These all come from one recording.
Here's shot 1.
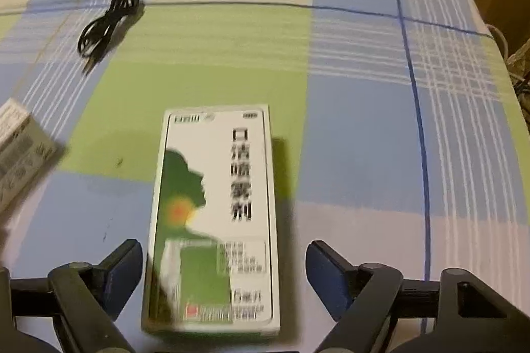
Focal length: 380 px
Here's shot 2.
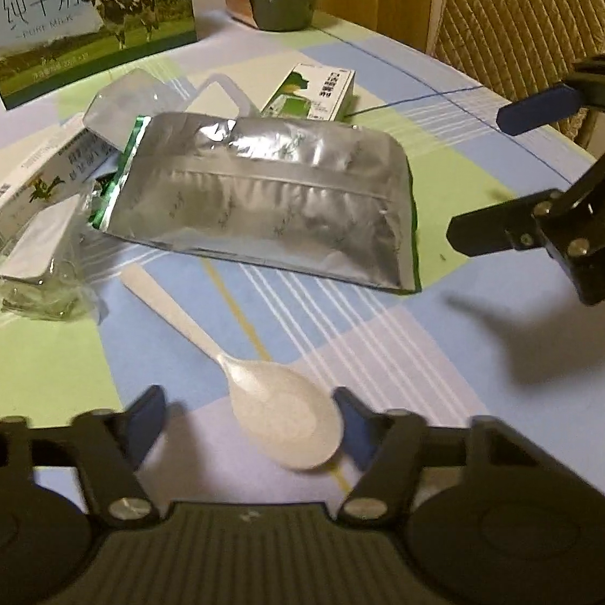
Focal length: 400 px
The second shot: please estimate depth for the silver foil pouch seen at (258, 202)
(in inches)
7.8 inches.

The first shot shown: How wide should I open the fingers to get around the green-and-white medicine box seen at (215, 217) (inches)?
2.1 inches.

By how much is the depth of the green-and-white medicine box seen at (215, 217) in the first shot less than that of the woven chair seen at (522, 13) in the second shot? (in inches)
14.2 inches.

